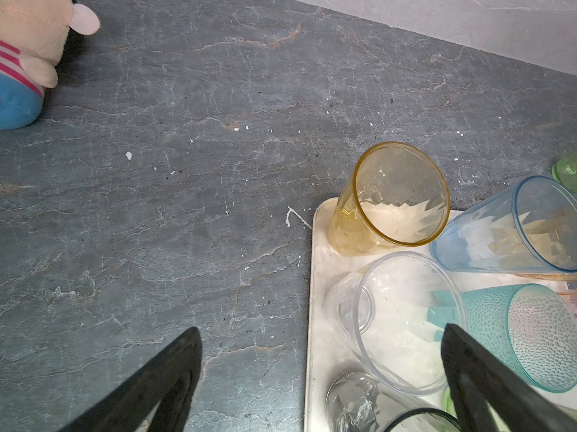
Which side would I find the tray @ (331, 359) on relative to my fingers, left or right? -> Right
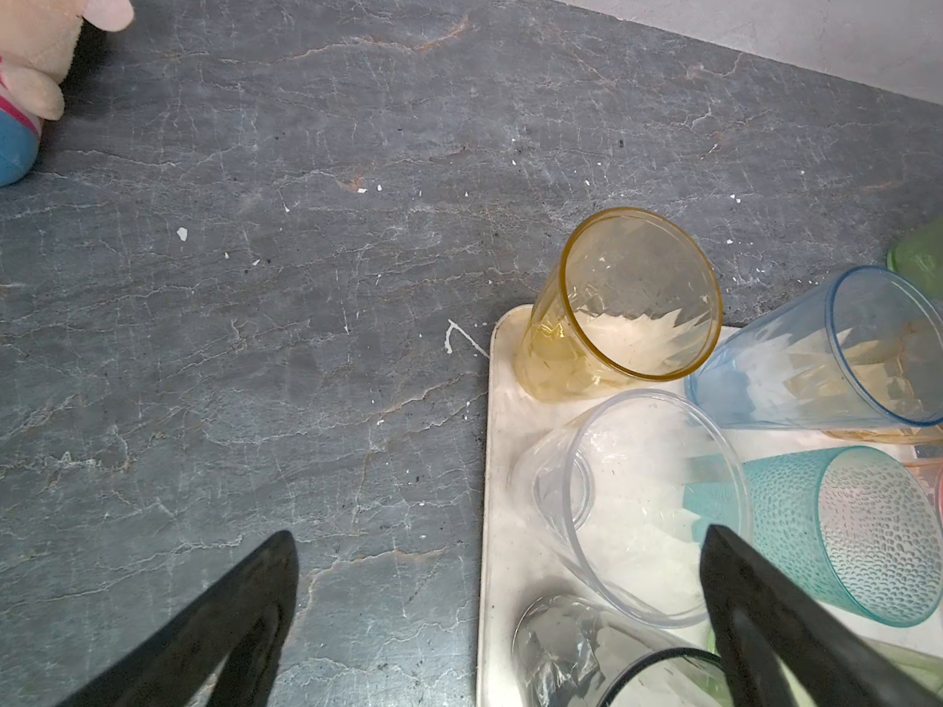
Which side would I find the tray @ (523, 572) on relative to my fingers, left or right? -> Right
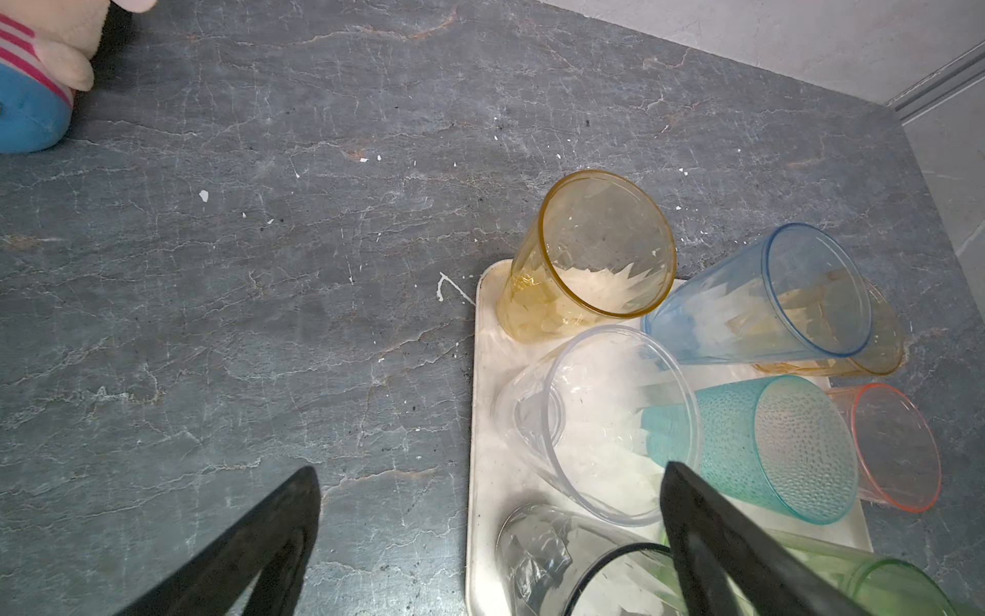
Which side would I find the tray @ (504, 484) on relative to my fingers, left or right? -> Right
